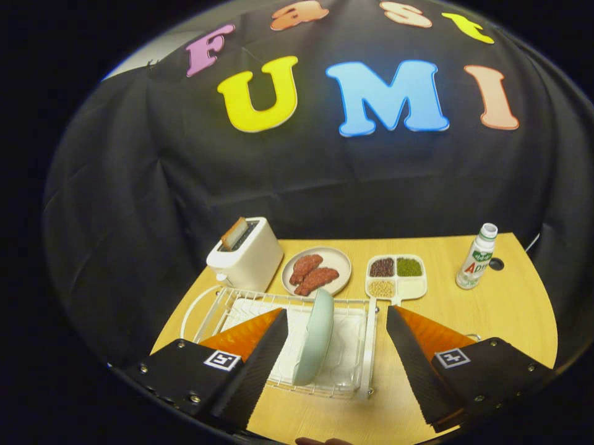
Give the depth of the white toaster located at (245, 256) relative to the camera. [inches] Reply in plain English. The depth of the white toaster located at (245, 256) is 19.9 inches.
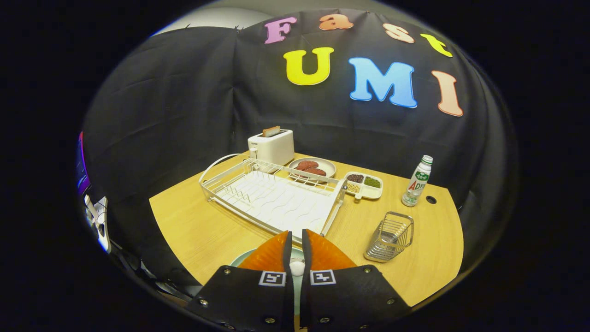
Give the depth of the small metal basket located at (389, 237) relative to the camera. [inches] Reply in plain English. The depth of the small metal basket located at (389, 237) is 11.6 inches.
